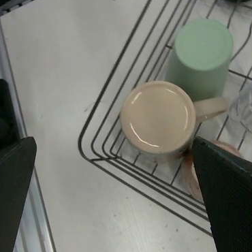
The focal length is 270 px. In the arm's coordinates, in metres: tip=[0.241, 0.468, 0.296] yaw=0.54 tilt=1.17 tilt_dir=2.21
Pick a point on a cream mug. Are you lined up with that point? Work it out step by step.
Cream mug: pixel (157, 118)
Going straight down, the gripper lands at: (153, 166)
Gap right in the image ≈ 0.019 m
Gap up in the image ≈ 0.038 m
Image right, in the arm's axes = (cos(yaw), sin(yaw)) = (cos(0.54), sin(0.54)) = (0.858, 0.514)
Image up, in the arm's axes = (-sin(yaw), cos(yaw)) = (-0.514, 0.858)
Move = gap right * image right + gap up * image up = 0.019 * (0.858, 0.514) + 0.038 * (-0.514, 0.858) = (-0.003, 0.042) m
New position = tip + move = (0.241, 0.468) + (-0.003, 0.042) = (0.238, 0.510) m
Distance to move = sqrt((-0.003)^2 + 0.042^2) = 0.042 m
Lined up (within 0.02 m)? 0.042 >= 0.02, so no
